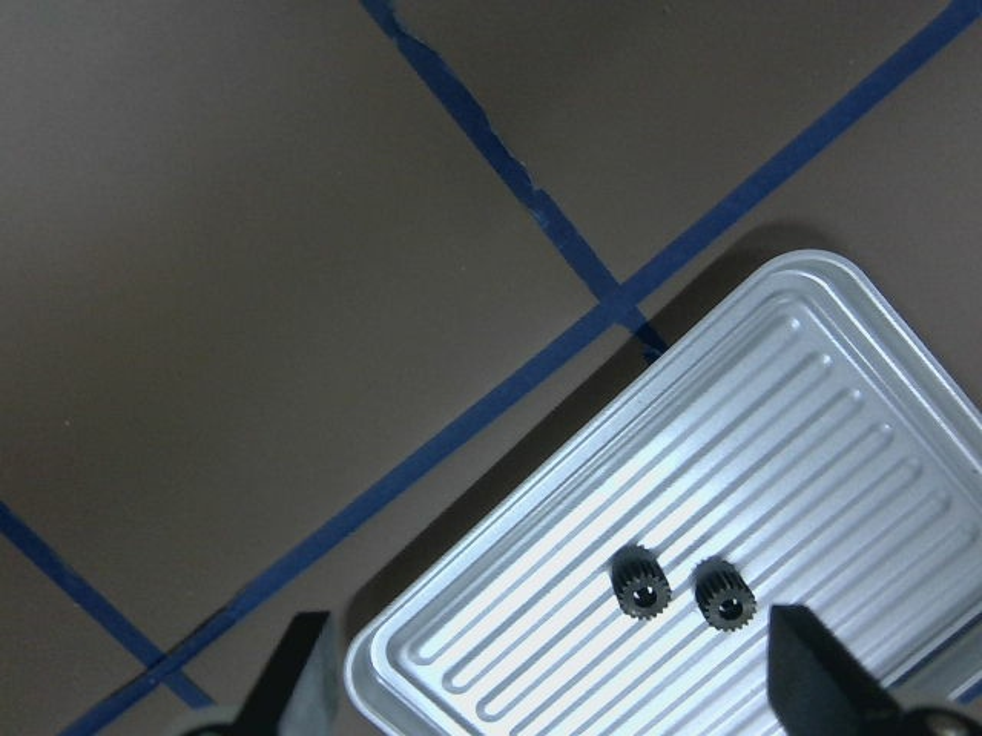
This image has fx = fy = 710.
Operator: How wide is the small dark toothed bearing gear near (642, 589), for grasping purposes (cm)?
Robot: ~2.0 cm
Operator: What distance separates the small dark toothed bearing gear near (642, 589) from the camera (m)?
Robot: ~0.289 m
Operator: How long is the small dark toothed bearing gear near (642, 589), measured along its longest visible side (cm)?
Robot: ~2.9 cm
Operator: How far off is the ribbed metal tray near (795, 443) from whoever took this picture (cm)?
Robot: ~28.2 cm
